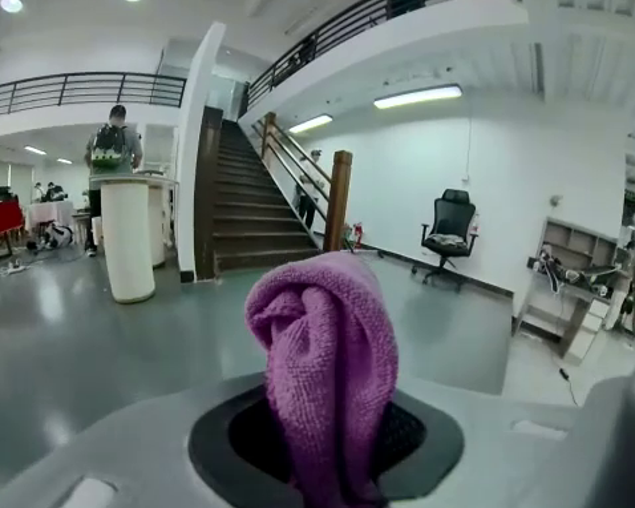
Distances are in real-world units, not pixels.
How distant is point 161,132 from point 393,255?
230.42 inches

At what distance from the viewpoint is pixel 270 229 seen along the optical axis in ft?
7.655

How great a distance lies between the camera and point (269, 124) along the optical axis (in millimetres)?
3304

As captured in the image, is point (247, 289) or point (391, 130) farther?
point (391, 130)

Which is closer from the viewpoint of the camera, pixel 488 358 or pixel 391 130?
pixel 488 358

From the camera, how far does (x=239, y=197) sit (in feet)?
7.988

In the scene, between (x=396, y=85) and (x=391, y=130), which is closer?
(x=396, y=85)

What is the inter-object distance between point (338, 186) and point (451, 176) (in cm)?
153.8

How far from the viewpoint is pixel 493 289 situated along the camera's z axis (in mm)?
1893

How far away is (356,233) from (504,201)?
88.96 inches

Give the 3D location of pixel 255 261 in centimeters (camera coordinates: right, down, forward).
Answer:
(-59.0, 6.6, 188.1)

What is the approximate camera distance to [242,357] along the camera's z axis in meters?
0.754

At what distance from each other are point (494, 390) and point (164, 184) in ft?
7.491

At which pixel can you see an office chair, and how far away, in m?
[449,230], 2.151 m

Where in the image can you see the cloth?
(327, 369)

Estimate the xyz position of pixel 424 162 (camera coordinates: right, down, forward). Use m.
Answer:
(1.482, -1.301, 2.500)

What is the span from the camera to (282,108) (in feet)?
10.422

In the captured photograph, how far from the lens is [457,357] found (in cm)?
83.2

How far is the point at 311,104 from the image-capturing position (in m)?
3.158
